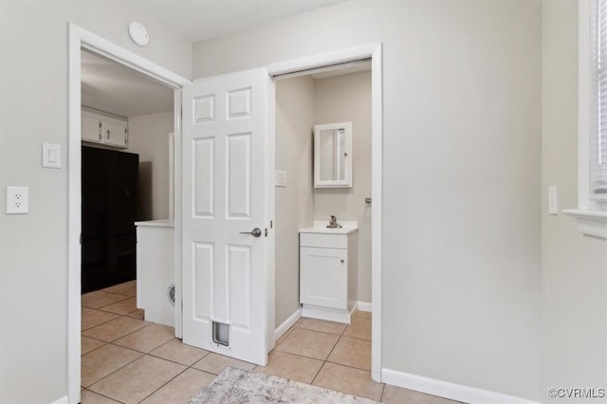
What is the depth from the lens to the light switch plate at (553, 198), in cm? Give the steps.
Edge pixels: (552, 185), (553, 214)
Actual size across the line of sight ≈ 13.9 cm
Size in pixels = √((553 − 552)² + (214 − 185)²) = 29 px
Focal length ≈ 290 px
Depth = focal length × actual size / size in pixels = 290 × 13.9 / 29 = 139.0 cm
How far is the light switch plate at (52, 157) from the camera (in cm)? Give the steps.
Edge pixels: (51, 143), (51, 168)
Actual size across the line of sight ≈ 13.0 cm
Size in pixels = 168 − 143 = 25 px
Depth = focal length × actual size / size in pixels = 290 × 13.0 / 25 = 150.8 cm
